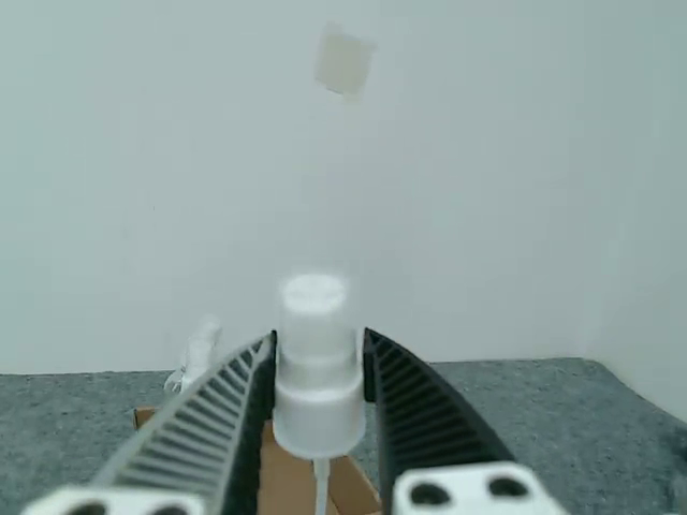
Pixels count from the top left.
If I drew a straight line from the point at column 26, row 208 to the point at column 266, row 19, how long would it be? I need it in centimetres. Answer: 30.0 centimetres
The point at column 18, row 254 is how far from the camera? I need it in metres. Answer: 0.483 metres
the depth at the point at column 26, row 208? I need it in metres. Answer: 0.472 metres
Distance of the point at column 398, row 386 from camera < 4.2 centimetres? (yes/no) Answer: no
